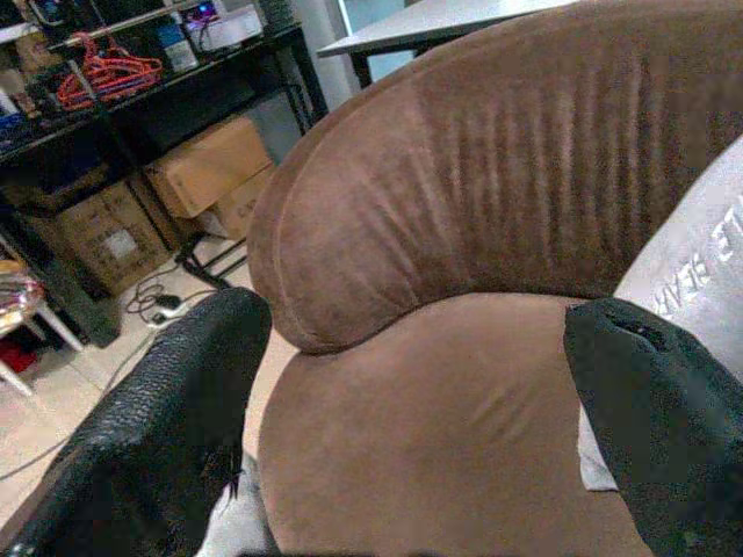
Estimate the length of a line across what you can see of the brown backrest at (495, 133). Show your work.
Physical size ≈ 38.5 cm
Edge pixels: (475, 34), (528, 291)
Apparent size = sqrt((528 - 475)^2 + (291 - 34)^2) = 262 px
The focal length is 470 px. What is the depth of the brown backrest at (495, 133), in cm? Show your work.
Depth = focal length * physical size / apparent size = 470 * 38.5 / 262 = 69.1 cm
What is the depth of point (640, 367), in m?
0.075
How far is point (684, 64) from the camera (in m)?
0.522
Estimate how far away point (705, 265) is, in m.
0.317
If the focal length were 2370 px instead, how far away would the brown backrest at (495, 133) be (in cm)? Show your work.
Depth = focal length * physical size / apparent size = 2370 * 38.5 / 262 = 348.3 cm
